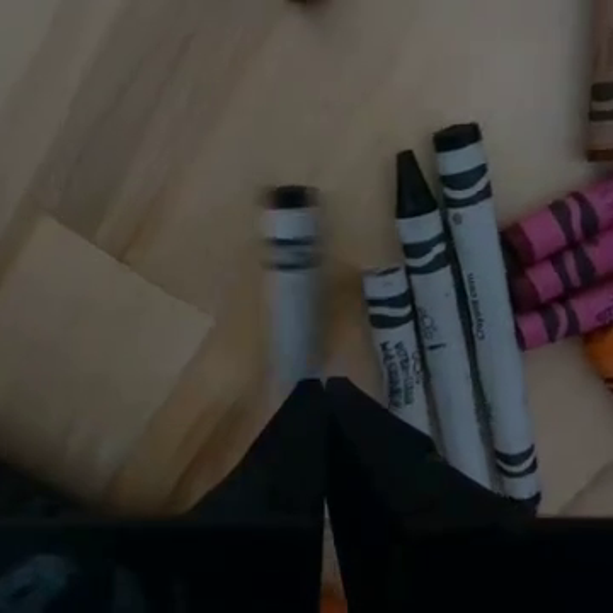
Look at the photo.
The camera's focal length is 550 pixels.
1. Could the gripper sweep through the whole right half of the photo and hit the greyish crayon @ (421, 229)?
Yes
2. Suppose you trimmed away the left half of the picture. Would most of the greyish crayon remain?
Yes
